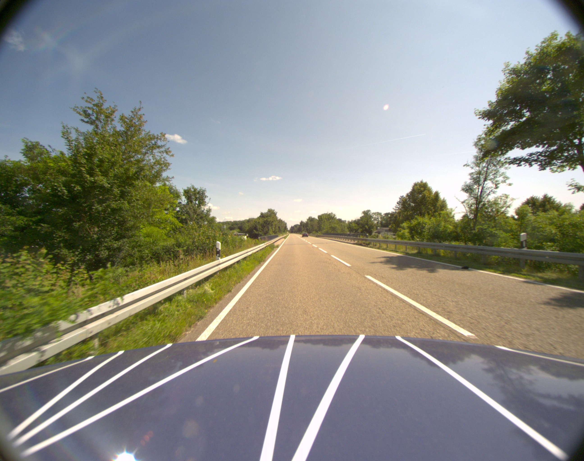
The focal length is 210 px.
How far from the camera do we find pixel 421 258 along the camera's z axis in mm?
11044

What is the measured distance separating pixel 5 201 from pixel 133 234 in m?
8.57

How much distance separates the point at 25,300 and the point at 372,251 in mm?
16286

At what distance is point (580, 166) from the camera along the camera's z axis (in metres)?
9.69

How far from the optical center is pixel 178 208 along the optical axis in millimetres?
21549

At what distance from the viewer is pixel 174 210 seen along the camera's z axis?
20.5 metres

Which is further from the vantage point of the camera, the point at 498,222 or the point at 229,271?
the point at 498,222

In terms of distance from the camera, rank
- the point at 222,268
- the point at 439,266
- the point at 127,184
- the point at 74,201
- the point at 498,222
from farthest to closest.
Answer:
the point at 498,222, the point at 439,266, the point at 127,184, the point at 74,201, the point at 222,268

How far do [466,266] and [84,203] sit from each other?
15230mm

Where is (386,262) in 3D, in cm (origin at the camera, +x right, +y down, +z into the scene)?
(477, 150, 1044)

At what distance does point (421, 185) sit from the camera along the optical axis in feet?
101

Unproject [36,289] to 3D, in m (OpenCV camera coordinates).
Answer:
(-5.84, 1.29, 4.66)

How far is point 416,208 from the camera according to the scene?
30.3 meters

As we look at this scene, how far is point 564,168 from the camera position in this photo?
1039cm

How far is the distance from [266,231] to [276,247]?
3816 centimetres

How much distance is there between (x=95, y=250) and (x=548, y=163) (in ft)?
71.5

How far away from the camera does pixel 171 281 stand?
297 inches

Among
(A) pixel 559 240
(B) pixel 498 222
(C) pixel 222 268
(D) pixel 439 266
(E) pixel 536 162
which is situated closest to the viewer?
(C) pixel 222 268

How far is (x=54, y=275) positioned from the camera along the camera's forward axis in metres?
5.29

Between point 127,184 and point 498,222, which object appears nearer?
point 127,184

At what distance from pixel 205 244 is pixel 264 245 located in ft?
16.6

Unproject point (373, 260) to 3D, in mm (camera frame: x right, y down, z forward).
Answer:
(4424, 1517, 11245)

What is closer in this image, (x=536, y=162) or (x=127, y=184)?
(x=127, y=184)
